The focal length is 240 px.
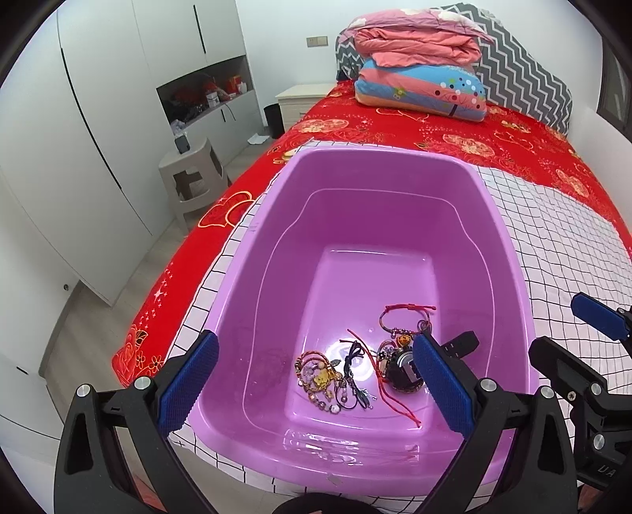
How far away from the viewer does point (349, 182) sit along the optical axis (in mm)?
338

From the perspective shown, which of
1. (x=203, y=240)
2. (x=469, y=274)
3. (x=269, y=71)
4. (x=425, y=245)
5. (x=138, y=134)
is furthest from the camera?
(x=269, y=71)

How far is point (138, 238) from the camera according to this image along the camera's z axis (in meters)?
1.183

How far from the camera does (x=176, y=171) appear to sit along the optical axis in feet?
3.391

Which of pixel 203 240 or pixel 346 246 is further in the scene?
pixel 203 240

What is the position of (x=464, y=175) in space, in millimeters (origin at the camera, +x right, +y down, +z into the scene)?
(193, -116, 259)

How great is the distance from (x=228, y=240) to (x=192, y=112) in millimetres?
1661

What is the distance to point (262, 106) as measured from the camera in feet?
6.339

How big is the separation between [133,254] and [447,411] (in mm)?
1604

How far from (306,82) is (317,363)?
7.090 ft

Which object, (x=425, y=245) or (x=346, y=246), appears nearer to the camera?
(x=425, y=245)

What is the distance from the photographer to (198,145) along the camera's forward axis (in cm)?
105.8

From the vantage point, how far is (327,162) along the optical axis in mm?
320

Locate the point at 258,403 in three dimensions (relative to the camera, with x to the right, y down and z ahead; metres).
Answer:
(-0.059, 0.141, 0.212)

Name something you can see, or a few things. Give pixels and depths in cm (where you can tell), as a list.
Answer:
- grey stool (190, 178): 128.6 cm
- red bedspread (454, 134): 75.2 cm
- red string bracelet (404, 312)
- gold bead bracelet (316, 373)
- purple plastic tub (367, 166): 31.4 cm
- black watch (401, 369): 24.9 cm

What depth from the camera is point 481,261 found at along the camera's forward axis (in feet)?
0.724

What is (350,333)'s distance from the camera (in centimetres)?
33.8

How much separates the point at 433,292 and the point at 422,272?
0.043 metres
